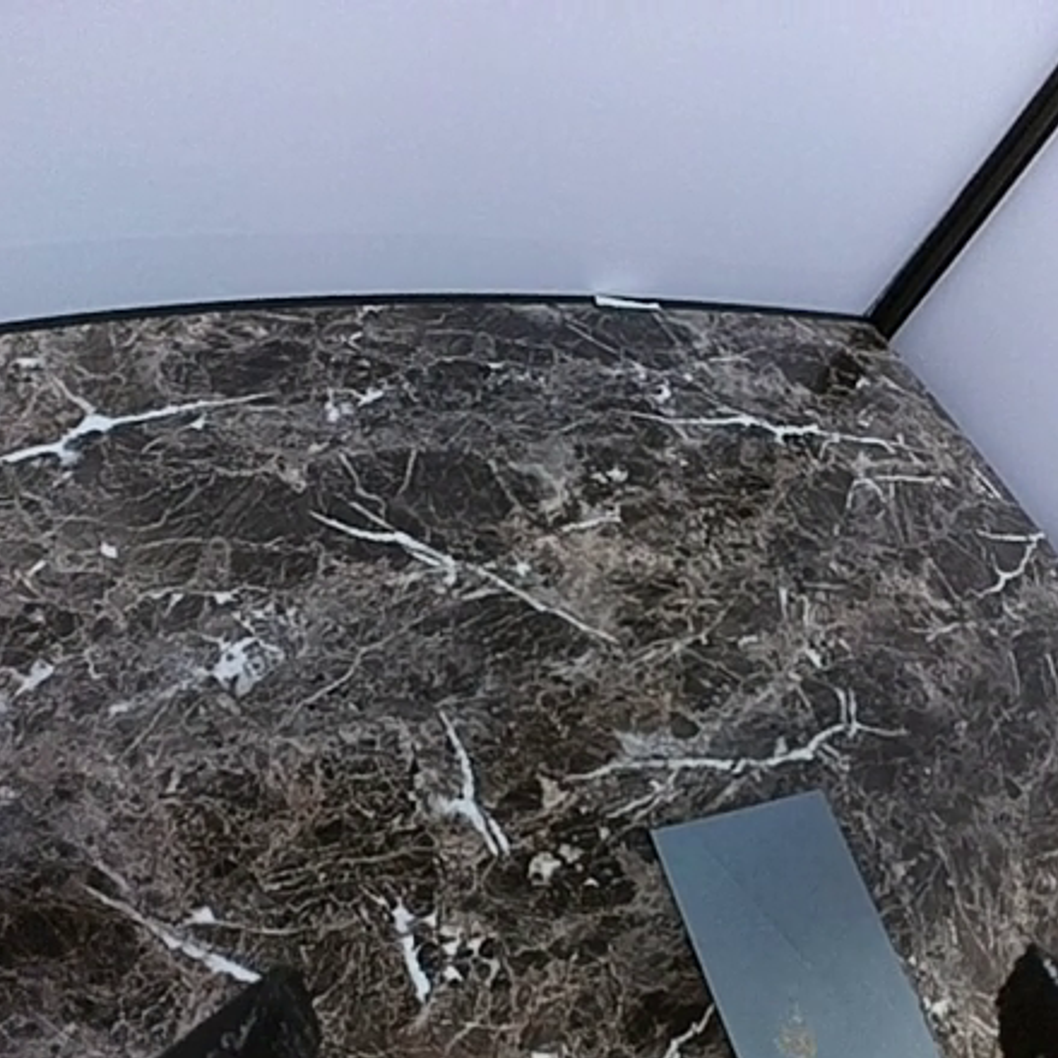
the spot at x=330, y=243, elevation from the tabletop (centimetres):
2.9
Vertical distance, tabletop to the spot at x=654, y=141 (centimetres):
13.2
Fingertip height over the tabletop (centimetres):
22.9
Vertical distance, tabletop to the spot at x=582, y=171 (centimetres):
9.8
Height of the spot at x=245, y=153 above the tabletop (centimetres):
9.3
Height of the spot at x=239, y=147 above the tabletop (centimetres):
9.7
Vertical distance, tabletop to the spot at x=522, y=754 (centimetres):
0.0
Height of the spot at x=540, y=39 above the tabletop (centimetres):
18.9
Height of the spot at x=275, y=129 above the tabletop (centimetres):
11.0
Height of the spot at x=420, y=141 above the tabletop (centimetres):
10.7
